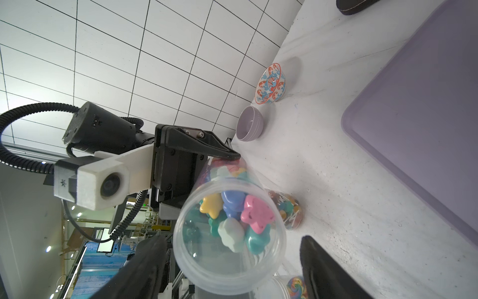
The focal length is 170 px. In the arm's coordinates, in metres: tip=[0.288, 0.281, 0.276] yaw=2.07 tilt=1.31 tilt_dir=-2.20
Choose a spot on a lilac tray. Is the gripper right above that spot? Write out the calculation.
Lilac tray: at (410, 118)
Spot straight below the gripper: (263, 247)
Gap right in the picture ≈ 0.079 m
Gap up in the picture ≈ 0.159 m
Picture right, in the arm's axes = (cos(yaw), sin(yaw)) = (cos(2.07), sin(2.07)) = (-0.479, 0.878)
Picture up, in the arm's axes = (-sin(yaw), cos(yaw)) = (-0.878, -0.479)
Move = gap right × picture right + gap up × picture up = 0.079 × (-0.479, 0.878) + 0.159 × (-0.878, -0.479) = (-0.177, -0.007) m
Goal = tip + move = (0.288, 0.281) + (-0.177, -0.007) = (0.111, 0.274) m
Length of the move = √((-0.177)² + (-0.007)²) = 0.177 m
Lined up (within 0.02 m)? 0.177 ≥ 0.02, so no
